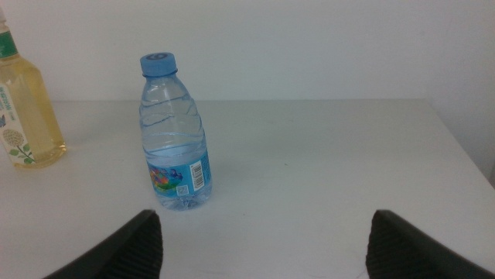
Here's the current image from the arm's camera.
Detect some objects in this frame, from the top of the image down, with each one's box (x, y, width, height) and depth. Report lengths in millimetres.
- yellow oil bottle: [0, 8, 67, 160], 463 mm
- clear plastic water bottle: [139, 53, 73, 158], 345 mm

